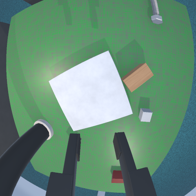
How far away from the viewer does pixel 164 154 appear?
30.8 centimetres

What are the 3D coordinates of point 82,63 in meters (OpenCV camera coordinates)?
(-0.038, -0.086, 0.233)

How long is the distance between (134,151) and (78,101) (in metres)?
0.275

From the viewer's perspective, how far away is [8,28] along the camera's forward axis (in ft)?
0.985

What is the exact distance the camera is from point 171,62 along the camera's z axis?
225 millimetres

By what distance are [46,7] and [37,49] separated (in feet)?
0.563

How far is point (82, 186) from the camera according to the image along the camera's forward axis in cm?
45.8

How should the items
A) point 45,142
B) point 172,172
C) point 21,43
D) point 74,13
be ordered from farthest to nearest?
point 172,172
point 45,142
point 21,43
point 74,13

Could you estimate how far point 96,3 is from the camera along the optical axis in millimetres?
205

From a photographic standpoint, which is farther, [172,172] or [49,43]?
[172,172]

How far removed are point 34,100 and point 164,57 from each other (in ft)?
1.496

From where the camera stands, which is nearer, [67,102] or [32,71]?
[67,102]

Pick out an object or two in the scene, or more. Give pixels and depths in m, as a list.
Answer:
- block [137,76]: 0.206 m
- bolt [156,13]: 0.172 m
- box [91,92]: 0.250 m

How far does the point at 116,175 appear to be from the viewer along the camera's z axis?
0.336 metres

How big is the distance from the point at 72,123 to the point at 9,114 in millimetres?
477

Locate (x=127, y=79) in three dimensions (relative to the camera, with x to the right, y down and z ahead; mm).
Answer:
(65, -39, 211)

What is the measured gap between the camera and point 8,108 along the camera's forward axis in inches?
16.40

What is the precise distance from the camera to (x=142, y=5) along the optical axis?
7.37 inches
